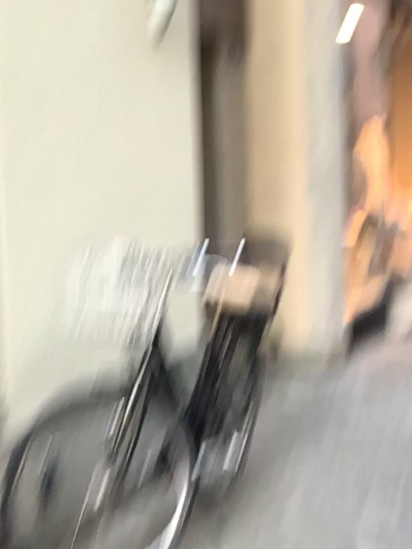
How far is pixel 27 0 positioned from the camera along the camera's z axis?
11.1 ft

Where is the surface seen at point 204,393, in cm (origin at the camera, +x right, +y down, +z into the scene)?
(-1, 52, 444)

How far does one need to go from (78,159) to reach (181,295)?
1069 mm

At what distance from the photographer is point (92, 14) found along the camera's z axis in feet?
12.5

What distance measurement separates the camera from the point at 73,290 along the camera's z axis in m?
3.59

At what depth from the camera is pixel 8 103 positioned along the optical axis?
3.30m

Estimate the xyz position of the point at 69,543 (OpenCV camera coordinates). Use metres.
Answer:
(-0.51, 1.01, 3.78)

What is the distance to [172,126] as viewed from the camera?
15.0 ft

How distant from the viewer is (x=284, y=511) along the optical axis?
13.8ft

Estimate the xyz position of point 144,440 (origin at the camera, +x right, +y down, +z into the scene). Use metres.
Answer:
(-0.27, 0.73, 4.41)

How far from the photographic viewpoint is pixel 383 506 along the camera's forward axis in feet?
13.7

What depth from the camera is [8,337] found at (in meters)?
3.32

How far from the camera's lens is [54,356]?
3602 mm
